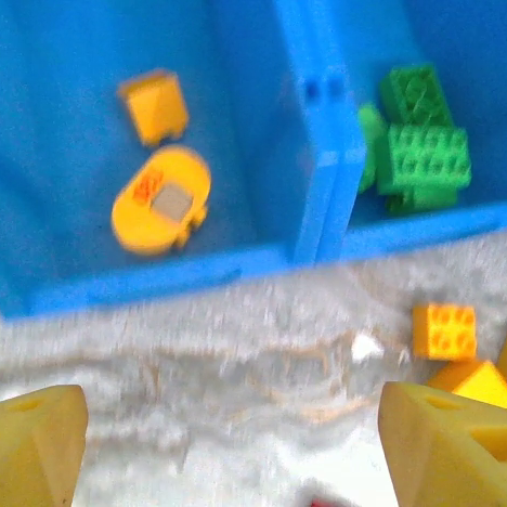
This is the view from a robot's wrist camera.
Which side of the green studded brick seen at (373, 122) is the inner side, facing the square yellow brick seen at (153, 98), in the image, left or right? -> Left
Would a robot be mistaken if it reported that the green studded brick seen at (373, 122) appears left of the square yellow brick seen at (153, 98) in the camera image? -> Yes
